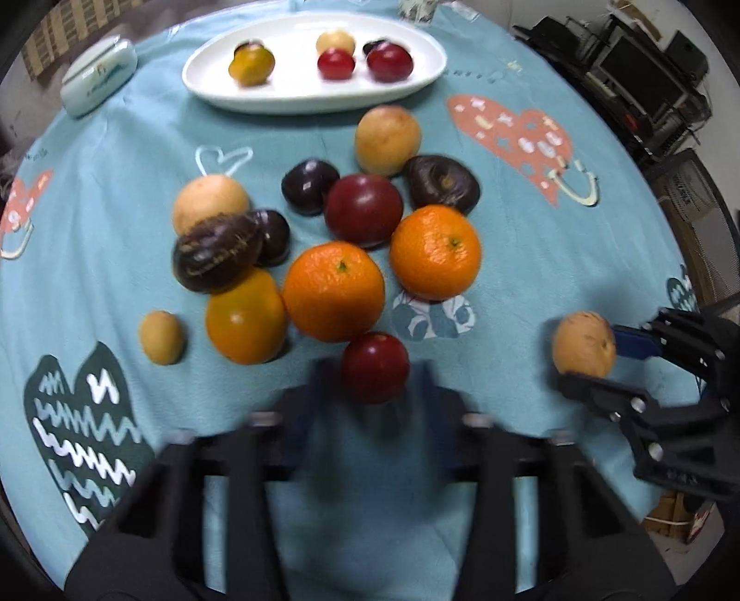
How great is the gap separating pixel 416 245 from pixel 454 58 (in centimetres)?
31.6

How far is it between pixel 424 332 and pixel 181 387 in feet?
0.42

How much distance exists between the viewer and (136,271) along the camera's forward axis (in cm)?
12.9

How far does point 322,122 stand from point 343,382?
17.8 cm

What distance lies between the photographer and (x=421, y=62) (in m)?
0.21

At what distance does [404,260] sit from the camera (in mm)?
126

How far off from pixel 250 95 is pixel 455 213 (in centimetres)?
15.0

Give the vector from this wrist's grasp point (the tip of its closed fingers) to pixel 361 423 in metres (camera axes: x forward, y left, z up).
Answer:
(-0.008, 0.004, -0.025)

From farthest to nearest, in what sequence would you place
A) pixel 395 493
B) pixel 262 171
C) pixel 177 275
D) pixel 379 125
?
pixel 262 171 > pixel 379 125 > pixel 395 493 > pixel 177 275

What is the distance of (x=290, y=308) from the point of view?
0.11 metres

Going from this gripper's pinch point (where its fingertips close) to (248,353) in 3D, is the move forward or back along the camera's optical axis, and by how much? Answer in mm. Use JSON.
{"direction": "back", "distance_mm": 24}

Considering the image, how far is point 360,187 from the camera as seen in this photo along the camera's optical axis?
127 millimetres

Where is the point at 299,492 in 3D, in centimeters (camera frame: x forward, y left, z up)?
(10.6, 3.3, -9.3)

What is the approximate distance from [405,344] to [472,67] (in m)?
0.34

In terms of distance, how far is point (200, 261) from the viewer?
8.9 cm

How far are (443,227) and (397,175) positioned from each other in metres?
0.07

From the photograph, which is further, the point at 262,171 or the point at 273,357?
the point at 262,171

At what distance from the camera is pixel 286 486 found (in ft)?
0.35

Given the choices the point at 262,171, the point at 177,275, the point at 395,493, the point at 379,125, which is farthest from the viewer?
the point at 262,171

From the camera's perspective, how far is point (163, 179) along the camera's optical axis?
5.97 inches

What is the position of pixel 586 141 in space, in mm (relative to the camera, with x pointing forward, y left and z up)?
(230, -261, 184)

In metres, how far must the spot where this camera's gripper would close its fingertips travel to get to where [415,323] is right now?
0.03

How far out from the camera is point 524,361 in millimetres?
143

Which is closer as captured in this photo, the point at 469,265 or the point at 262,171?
the point at 469,265

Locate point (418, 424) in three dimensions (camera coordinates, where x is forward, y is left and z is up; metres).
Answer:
(0.125, -0.023, -0.063)

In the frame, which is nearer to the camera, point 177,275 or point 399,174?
point 177,275

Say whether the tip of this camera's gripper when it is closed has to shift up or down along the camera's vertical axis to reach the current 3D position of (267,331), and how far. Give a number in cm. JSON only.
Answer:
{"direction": "up", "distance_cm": 2.0}
